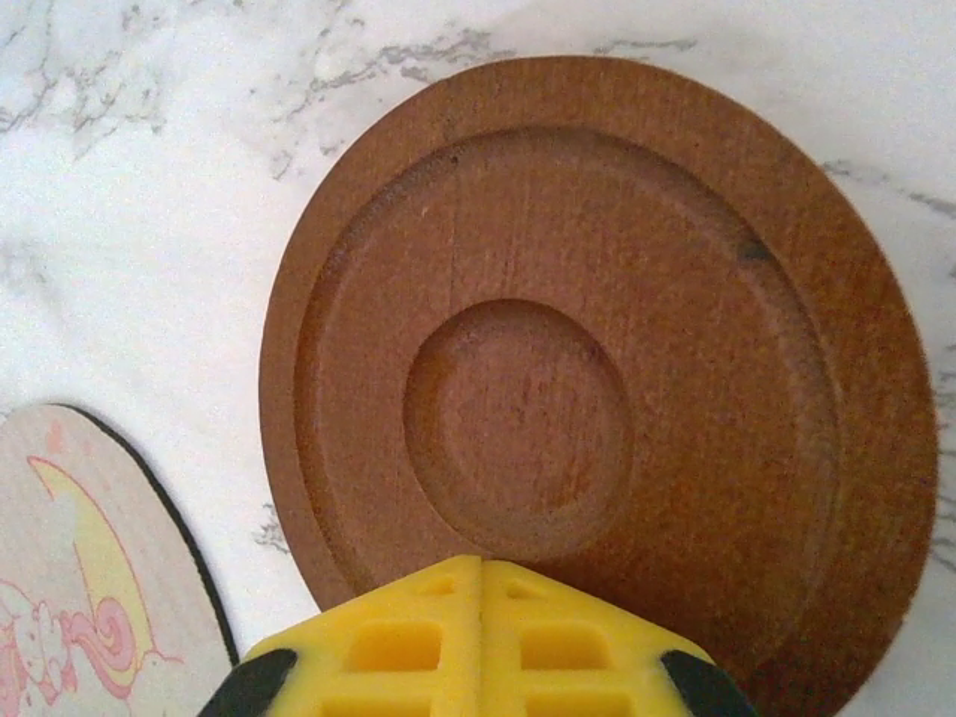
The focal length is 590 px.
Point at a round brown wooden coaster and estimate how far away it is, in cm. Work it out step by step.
Location: (598, 404)
Edge pixels: (275, 285), (933, 444)
Size in the image = sqrt((933 - 275)^2 + (444 - 285)^2) = 677 px
Actual size ≈ 10.4 cm
Depth = focal length * actual size / size in the image = 590 * 10.4 / 677 = 9.1 cm
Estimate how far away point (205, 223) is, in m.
0.140
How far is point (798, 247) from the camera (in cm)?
6.7
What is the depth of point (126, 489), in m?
0.165
